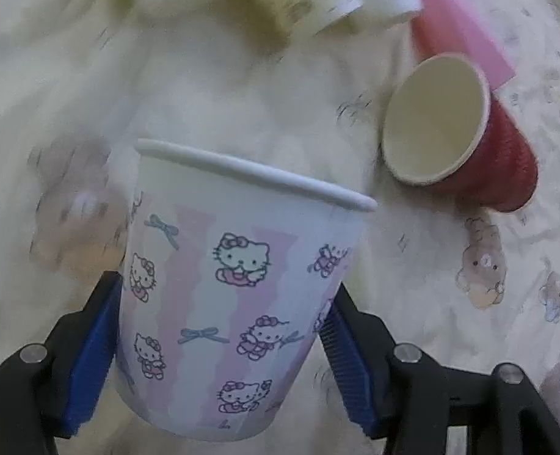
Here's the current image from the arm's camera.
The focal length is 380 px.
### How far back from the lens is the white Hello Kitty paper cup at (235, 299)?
7.9 centimetres

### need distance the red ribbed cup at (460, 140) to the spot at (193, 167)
17.6 centimetres

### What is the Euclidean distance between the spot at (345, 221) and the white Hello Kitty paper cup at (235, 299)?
2.9 centimetres

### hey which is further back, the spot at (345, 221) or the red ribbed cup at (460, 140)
The red ribbed cup at (460, 140)

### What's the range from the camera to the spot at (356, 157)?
23.2 centimetres

